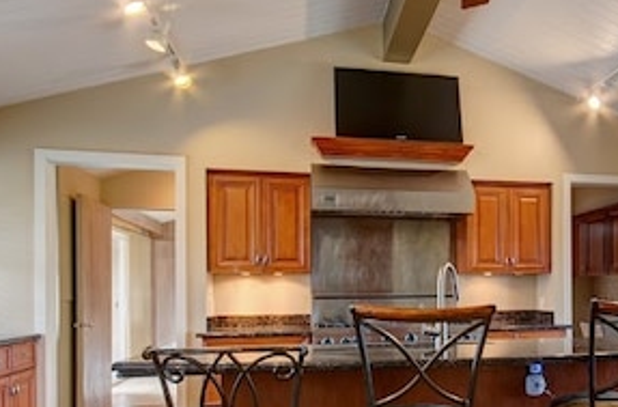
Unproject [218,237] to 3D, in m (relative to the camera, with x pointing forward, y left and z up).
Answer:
(5.16, 0.64, -0.29)

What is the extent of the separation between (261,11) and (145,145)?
4.44 ft

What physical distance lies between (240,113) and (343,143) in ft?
2.93

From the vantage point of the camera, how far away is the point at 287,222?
516 cm

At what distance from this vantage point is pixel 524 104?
212 inches

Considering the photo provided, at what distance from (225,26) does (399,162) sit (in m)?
1.55

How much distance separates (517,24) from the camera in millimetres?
4725

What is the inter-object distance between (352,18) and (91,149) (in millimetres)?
2180

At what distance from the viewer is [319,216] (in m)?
5.39

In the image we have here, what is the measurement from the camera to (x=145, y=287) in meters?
10.1

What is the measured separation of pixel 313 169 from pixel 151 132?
1218 mm

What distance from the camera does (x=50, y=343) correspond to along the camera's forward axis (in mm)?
4901

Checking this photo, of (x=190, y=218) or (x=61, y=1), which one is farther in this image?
(x=190, y=218)

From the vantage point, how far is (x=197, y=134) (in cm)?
530

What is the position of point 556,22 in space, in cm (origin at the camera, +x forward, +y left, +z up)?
(446, -179, 131)

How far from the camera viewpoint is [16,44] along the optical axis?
14.1 ft

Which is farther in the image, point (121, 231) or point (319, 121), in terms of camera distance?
point (121, 231)

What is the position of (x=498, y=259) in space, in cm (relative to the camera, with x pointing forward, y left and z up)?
(518, -162, -47)

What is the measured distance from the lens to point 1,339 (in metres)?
4.44

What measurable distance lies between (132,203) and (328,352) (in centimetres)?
496

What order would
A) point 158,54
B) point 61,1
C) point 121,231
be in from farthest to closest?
point 121,231 → point 158,54 → point 61,1

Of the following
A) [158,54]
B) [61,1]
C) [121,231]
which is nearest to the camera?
[61,1]

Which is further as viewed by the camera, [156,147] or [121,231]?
[121,231]
